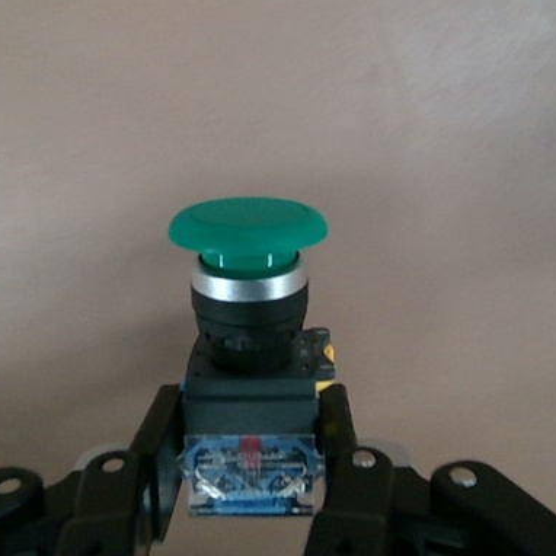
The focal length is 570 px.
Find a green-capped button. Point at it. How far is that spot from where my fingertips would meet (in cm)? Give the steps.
Where the fingertips would meet: at (251, 414), depth ≈ 16.4 cm
Green-capped button: at (248, 236), depth ≈ 13.4 cm
Forward = object depth - fingertip depth = 13.4 - 16.4 = -3.0 cm
Right of the fingertips ≈ 0.1 cm
Down from the fingertips ≈ -5.3 cm
Straight-line distance = √(forward² + right² + down²) = √((-3.0)² + 0.1² + (-5.3)²) = 6.1 cm
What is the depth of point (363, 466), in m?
0.113
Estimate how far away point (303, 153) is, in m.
0.299
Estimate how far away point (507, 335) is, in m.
0.301
